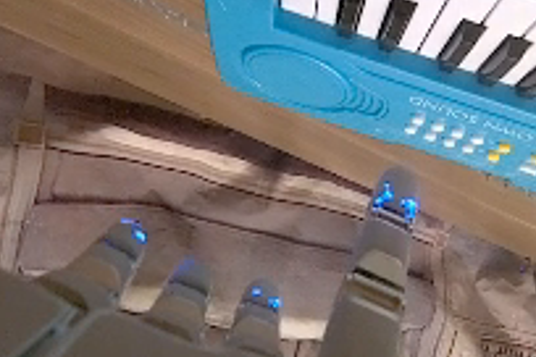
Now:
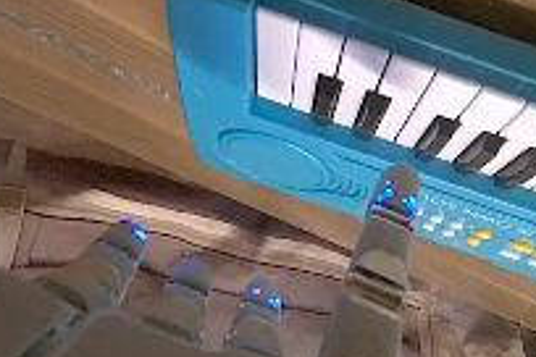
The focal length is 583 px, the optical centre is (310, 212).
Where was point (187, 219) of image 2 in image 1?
[204, 156]
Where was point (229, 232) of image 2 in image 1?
[245, 169]
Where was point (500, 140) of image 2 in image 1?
[525, 43]
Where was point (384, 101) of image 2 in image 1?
[410, 6]
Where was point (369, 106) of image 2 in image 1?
[394, 13]
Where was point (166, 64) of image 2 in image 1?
out of view
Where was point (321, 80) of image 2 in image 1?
out of view
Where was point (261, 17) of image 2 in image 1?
out of view
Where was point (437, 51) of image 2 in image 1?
out of view
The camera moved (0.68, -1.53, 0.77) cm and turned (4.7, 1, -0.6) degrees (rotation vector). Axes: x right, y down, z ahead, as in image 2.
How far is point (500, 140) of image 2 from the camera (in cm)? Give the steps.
Match in image 1: (525, 43)
Lens distortion: small, but non-square pixels can throw off triangulation
Depth by eye ≈ 22.7 cm
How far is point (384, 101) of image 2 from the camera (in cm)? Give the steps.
Match in image 1: (410, 6)
Lens distortion: small, but non-square pixels can throw off triangulation
Depth by eye ≈ 22.7 cm
